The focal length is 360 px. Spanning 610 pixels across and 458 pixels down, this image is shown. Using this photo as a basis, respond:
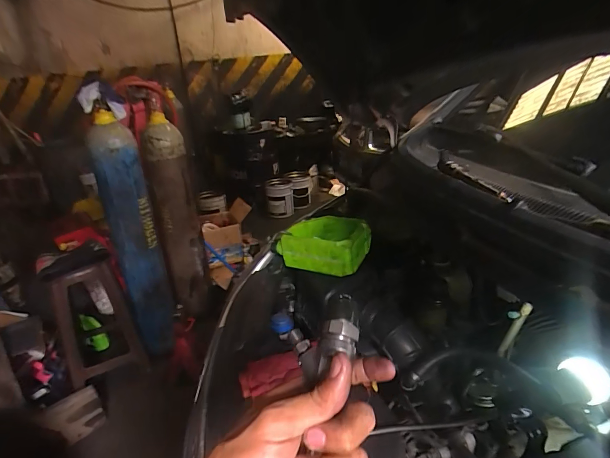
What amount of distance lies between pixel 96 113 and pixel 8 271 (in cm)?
150.6

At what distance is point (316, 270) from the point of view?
875mm

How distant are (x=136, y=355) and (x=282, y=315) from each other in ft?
4.37

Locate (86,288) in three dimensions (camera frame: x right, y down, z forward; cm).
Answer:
(-120.8, 32.7, 193.5)

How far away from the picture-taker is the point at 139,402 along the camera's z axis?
1.59 metres

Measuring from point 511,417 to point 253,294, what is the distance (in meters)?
0.51

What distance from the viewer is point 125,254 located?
1643mm

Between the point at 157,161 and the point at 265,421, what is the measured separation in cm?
165.4

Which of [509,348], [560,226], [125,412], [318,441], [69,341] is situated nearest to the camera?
[318,441]

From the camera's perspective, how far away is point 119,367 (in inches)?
65.57

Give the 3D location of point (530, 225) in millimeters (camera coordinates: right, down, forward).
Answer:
(307, -4, 517)

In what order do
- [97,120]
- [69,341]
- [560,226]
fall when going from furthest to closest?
1. [69,341]
2. [97,120]
3. [560,226]

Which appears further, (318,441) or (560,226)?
(560,226)

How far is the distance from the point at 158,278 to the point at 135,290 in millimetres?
119

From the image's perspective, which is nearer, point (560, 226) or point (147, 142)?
point (560, 226)

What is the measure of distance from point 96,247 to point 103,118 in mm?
595

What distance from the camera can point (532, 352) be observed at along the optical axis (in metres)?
0.84

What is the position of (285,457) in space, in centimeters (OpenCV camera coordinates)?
(-1.2, 13.8, 21.9)

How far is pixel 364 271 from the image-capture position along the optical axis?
35.19 inches

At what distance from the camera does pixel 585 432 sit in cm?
54.4

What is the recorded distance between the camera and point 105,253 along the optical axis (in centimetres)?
160.0

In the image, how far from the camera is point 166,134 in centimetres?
164.9

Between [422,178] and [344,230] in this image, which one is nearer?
[422,178]
